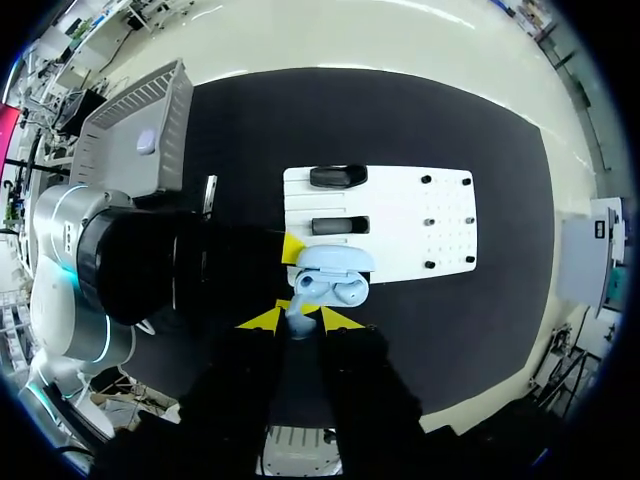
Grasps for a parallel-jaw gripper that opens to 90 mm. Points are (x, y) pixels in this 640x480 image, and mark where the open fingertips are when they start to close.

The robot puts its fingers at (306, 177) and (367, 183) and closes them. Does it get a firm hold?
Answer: Yes

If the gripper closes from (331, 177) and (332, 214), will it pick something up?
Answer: No

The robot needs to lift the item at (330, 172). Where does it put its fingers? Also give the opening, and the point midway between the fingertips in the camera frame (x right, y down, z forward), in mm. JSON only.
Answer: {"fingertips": [[336, 162], [337, 198]], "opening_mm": 47, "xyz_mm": [36, -68, 260]}

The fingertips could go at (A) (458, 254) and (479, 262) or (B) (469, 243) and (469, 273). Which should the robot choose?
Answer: B

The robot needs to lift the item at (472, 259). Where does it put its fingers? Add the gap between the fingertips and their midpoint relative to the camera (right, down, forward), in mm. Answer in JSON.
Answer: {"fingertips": [[468, 248], [470, 268]], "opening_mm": 33, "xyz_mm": [249, 39, 256]}

